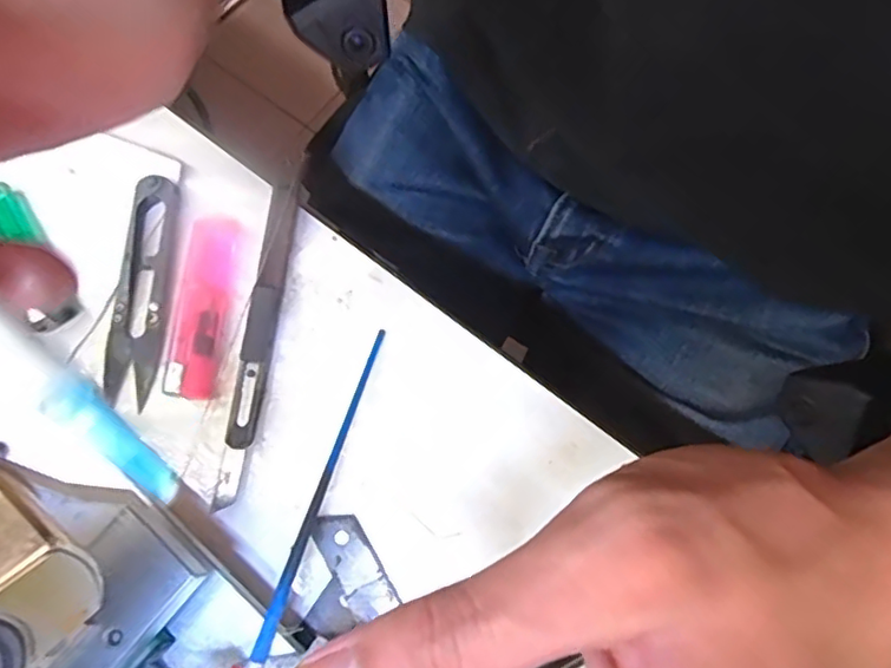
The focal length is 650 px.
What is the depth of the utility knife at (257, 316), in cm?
27.1
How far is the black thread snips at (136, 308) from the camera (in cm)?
28.4
